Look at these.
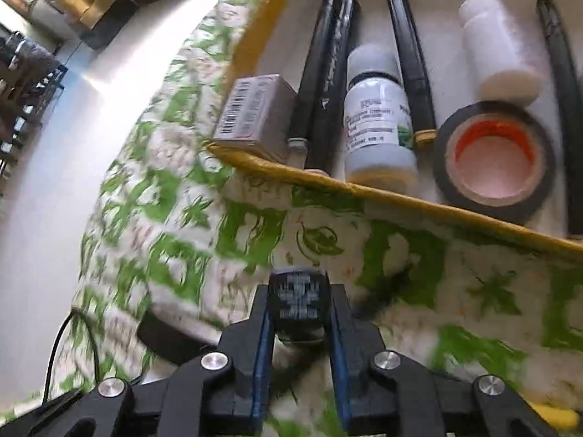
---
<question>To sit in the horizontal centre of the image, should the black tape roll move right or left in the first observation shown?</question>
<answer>Left.</answer>
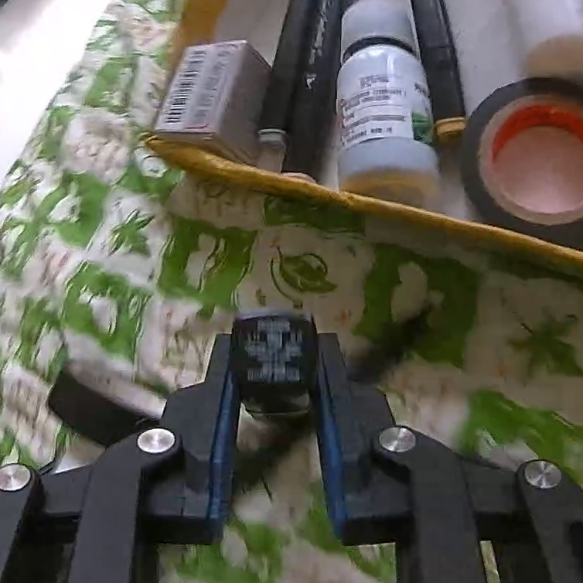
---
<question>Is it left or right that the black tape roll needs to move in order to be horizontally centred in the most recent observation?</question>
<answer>Left.</answer>
